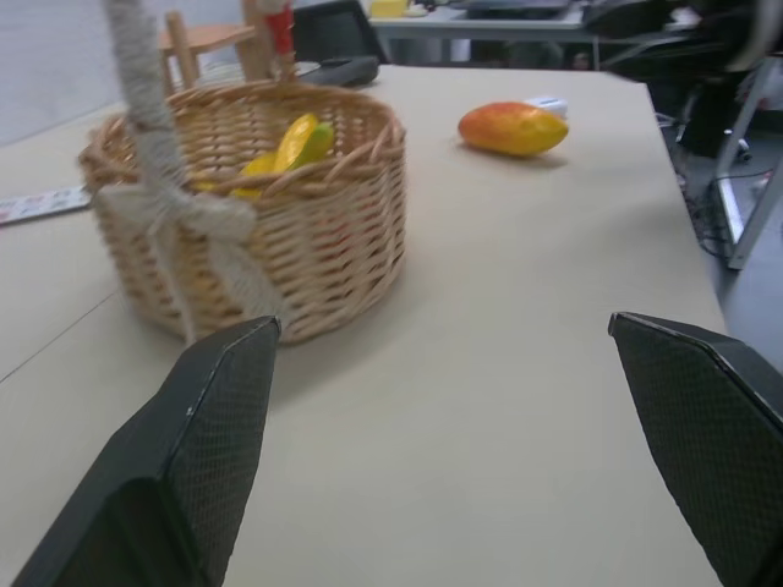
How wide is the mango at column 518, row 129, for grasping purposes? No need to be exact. 2 inches
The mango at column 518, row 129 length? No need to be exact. 4 inches
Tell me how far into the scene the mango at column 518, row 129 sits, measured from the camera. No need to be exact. 19 inches
